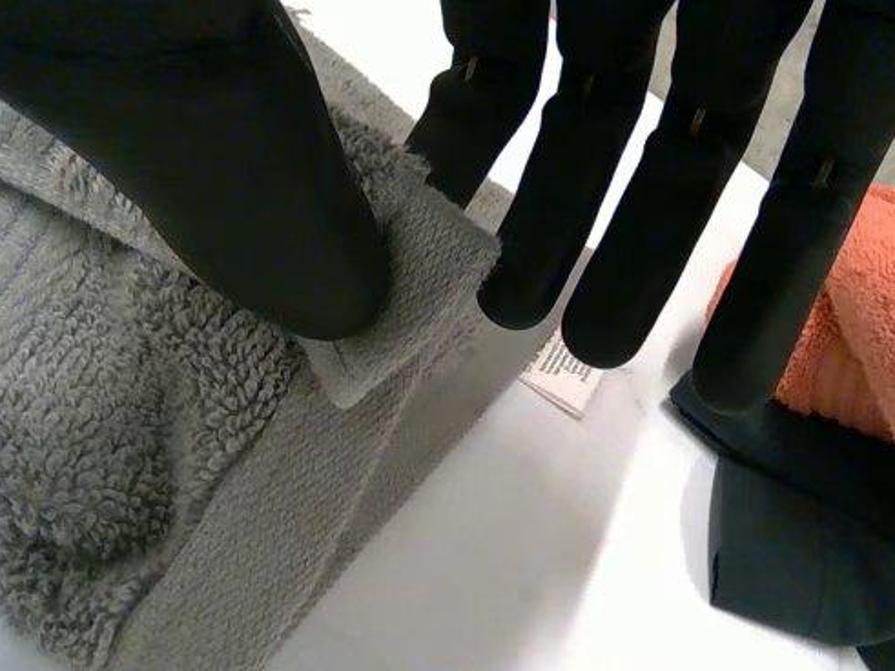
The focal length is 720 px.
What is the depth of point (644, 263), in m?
0.126
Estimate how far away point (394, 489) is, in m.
0.183
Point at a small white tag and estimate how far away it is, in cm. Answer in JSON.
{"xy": [556, 374], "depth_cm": 25.4}
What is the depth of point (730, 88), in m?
0.119
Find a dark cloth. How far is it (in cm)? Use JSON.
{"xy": [839, 553], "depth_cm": 22.3}
